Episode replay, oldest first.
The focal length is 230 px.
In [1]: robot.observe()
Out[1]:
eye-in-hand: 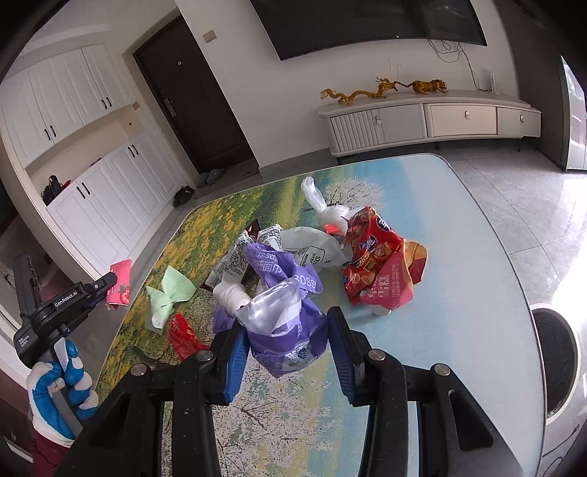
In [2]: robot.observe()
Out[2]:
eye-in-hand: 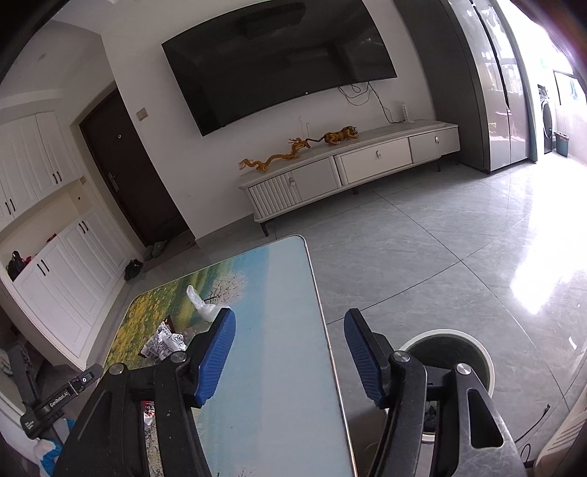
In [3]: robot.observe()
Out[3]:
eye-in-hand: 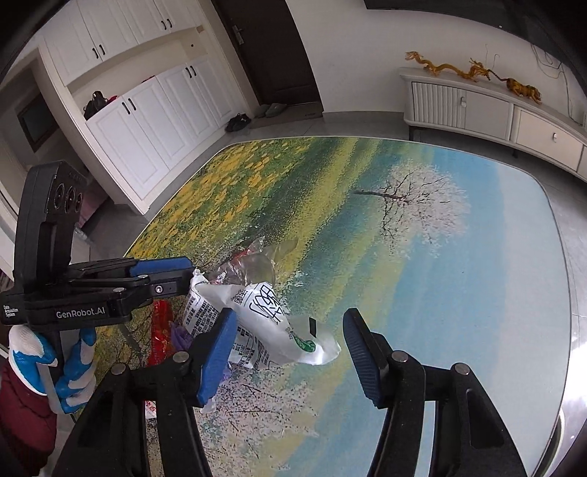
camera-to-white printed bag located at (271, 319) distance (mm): 122
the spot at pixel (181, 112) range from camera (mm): 1534
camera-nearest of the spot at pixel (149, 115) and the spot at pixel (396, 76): spot at pixel (396, 76)
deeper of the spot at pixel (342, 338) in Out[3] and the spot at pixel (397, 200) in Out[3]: spot at pixel (397, 200) in Out[3]
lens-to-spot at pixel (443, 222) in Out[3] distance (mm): 167
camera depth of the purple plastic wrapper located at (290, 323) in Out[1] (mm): 102
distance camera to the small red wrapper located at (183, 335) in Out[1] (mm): 229
